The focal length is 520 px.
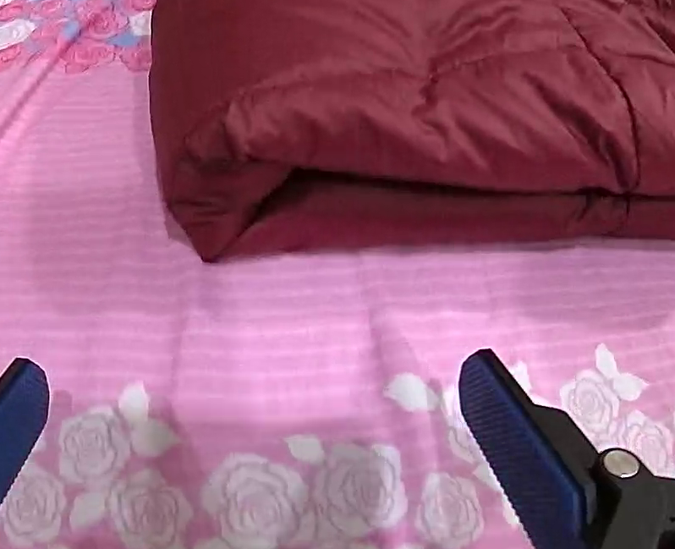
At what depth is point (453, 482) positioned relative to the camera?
0.13 meters

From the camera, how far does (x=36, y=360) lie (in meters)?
0.14

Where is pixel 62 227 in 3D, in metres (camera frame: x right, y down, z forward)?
(-0.097, -0.015, 0.165)

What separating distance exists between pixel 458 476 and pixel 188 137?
115mm

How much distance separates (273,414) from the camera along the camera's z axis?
5.39 inches

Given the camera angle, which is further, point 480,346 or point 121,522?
point 480,346

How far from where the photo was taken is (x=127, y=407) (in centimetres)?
13.2

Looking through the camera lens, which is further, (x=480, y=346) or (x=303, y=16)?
(x=480, y=346)

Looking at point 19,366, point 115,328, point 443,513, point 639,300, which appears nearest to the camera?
point 19,366

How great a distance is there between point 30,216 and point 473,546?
0.18m

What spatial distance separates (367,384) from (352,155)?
6.3 centimetres

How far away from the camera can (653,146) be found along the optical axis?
135 mm

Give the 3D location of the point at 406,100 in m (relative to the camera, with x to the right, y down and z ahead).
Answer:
(0.019, -0.044, 0.127)

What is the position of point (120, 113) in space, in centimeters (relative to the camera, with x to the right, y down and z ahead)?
(-9.5, -7.1, 20.7)

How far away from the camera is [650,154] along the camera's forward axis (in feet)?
0.45

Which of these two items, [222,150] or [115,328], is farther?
[115,328]

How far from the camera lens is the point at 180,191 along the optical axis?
140 mm

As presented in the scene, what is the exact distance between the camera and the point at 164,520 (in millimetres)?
116

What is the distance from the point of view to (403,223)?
160 millimetres

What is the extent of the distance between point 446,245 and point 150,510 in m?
0.12

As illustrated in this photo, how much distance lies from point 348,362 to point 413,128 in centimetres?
6.7

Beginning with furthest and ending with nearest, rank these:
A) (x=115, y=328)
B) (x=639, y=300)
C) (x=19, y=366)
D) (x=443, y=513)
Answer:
(x=639, y=300) → (x=115, y=328) → (x=443, y=513) → (x=19, y=366)

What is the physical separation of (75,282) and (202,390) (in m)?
0.06
